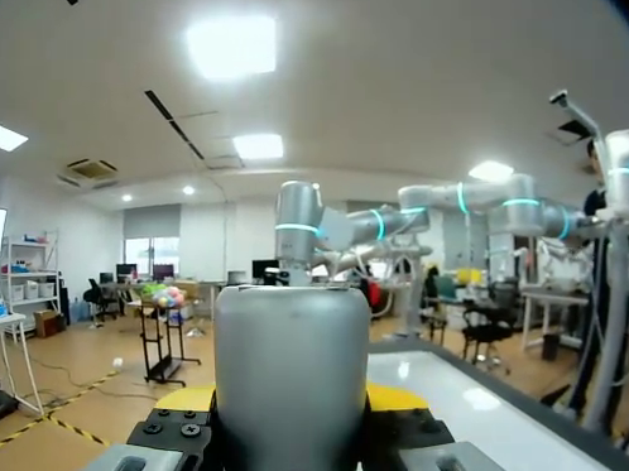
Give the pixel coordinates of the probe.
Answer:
[292,339]

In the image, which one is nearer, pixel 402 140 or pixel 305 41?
pixel 305 41

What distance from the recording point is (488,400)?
1.234 ft

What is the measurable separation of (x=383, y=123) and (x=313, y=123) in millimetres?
790

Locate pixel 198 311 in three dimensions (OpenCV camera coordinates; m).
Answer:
(-2.388, 1.530, 5.003)

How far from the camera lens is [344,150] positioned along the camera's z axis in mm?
3635

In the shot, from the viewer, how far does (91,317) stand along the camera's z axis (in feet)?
12.55

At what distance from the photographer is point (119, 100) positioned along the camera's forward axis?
1.78m

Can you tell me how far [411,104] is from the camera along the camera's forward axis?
7.840 ft

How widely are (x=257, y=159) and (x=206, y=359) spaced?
2.84m

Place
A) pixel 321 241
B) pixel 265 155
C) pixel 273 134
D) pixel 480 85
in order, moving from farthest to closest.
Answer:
pixel 265 155
pixel 273 134
pixel 480 85
pixel 321 241

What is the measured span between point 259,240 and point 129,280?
309.3cm

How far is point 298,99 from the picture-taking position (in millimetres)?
2397

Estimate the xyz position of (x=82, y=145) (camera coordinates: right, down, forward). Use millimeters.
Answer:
(-2842, -1274, 2283)

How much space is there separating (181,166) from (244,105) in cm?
190.4

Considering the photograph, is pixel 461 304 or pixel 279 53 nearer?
pixel 279 53

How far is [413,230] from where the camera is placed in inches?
34.96

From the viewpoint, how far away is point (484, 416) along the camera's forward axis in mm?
325
